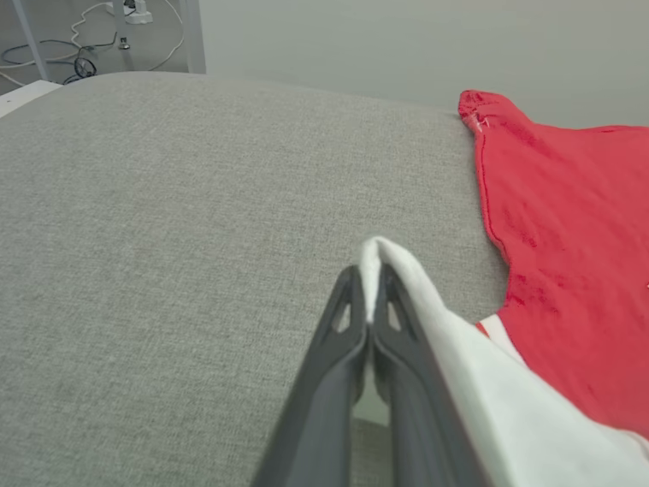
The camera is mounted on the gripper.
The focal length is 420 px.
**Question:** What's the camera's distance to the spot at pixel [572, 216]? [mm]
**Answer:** It's roughly 251 mm from the lens.

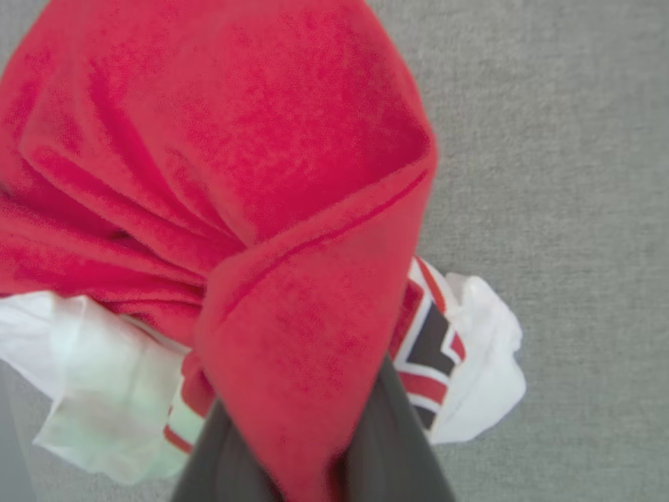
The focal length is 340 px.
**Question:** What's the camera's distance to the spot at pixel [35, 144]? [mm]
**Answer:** It's roughly 113 mm from the lens.

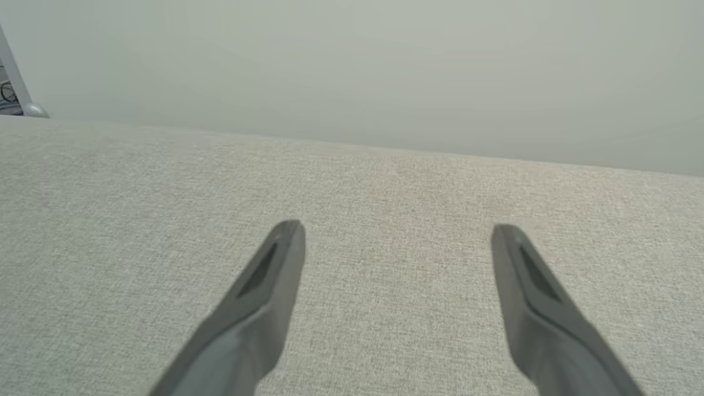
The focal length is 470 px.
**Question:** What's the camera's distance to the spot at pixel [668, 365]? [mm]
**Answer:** It's roughly 251 mm from the lens.

